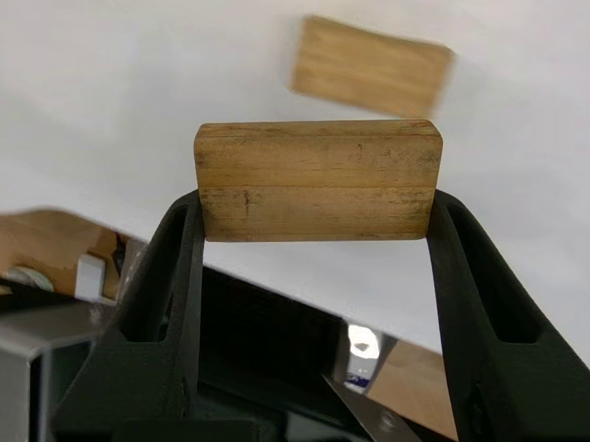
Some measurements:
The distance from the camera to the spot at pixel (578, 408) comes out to 7.7 cm.
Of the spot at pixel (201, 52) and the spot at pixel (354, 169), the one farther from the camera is the spot at pixel (201, 52).
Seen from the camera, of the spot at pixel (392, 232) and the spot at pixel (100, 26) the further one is the spot at pixel (100, 26).
